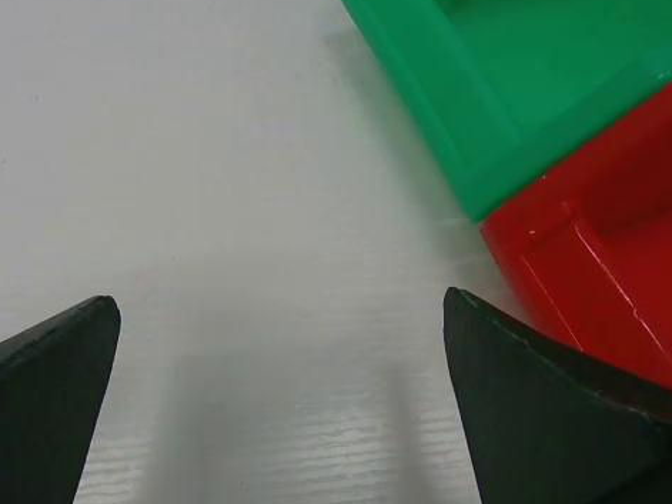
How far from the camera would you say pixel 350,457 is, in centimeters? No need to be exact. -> approximately 18 cm
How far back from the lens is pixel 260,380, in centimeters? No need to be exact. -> approximately 19 cm
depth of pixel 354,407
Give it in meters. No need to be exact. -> approximately 0.19 m
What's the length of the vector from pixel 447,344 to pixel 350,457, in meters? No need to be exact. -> approximately 0.05 m
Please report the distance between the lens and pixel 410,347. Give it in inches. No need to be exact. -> approximately 8 in
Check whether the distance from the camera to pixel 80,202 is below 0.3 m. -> yes
